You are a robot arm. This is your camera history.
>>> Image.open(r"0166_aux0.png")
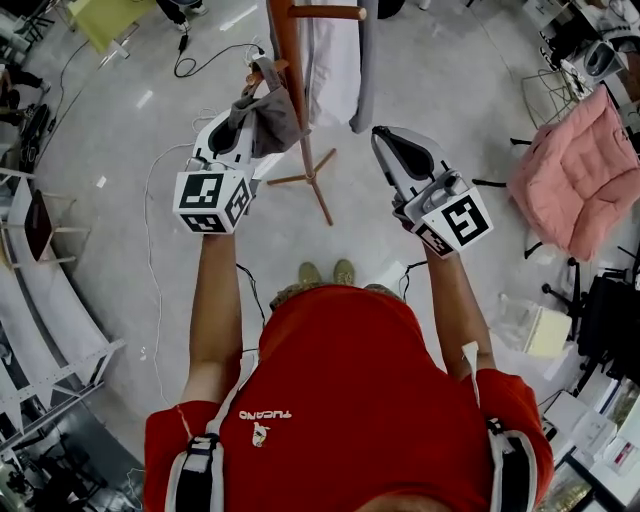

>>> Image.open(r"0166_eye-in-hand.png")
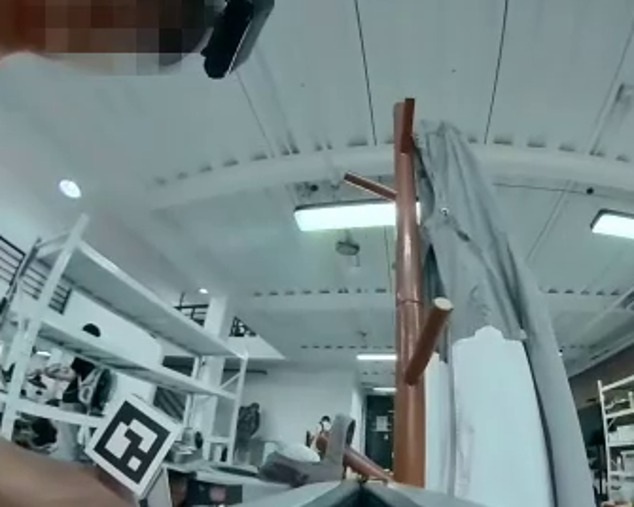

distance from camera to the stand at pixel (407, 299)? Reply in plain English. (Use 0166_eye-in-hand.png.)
About 0.30 m.
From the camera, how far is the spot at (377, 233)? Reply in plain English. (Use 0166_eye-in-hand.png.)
That's 2.49 m.
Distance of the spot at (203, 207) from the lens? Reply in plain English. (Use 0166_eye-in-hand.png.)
2.51 m.
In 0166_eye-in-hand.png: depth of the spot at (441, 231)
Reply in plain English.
Looks like 0.36 m.
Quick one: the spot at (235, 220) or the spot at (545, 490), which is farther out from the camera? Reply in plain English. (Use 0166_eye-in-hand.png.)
The farther one is the spot at (235, 220).
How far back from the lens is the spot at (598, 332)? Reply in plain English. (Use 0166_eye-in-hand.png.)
Estimated at 2.91 m.
